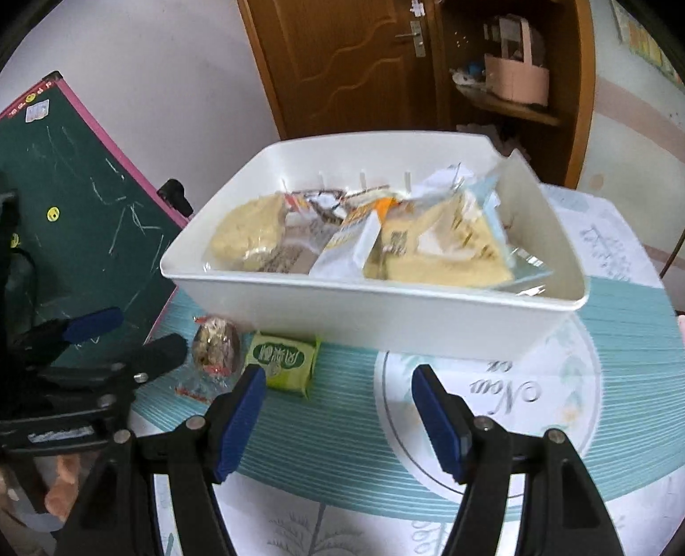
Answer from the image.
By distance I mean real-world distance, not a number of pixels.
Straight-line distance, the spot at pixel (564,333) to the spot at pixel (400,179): 0.260 m.
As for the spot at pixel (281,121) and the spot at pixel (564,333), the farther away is the spot at pixel (281,121).
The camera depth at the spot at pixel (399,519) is 0.116 m.
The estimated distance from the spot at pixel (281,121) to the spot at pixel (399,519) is 1.588 m.
